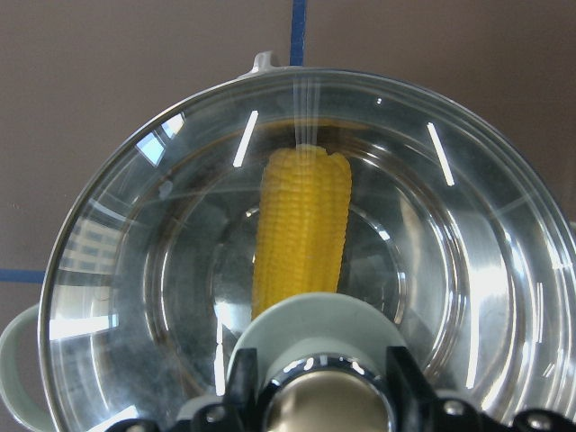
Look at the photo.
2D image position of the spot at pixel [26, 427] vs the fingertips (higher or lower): Lower
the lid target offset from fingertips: Right by 87 mm, up by 32 mm and forward by 88 mm
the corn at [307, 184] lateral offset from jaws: Left by 3 mm
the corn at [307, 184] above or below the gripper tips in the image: Above
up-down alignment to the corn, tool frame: Up by 70 mm
